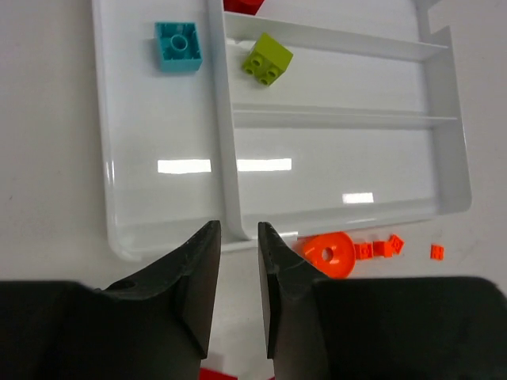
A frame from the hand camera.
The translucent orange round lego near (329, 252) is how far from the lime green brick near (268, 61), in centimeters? 17.8 centimeters or so.
